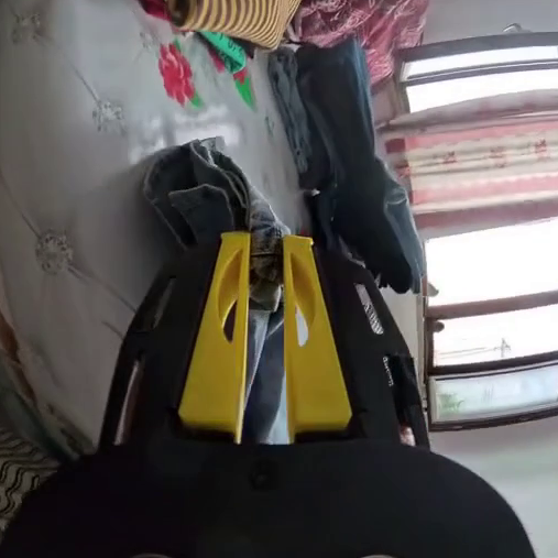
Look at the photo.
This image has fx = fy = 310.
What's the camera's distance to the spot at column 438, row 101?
183.4cm.
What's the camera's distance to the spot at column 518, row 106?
137.4cm.
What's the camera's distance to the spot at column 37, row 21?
14.3cm.
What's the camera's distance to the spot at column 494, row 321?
227.9cm.
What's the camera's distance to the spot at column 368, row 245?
79.6cm.
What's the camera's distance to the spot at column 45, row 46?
15.4cm.
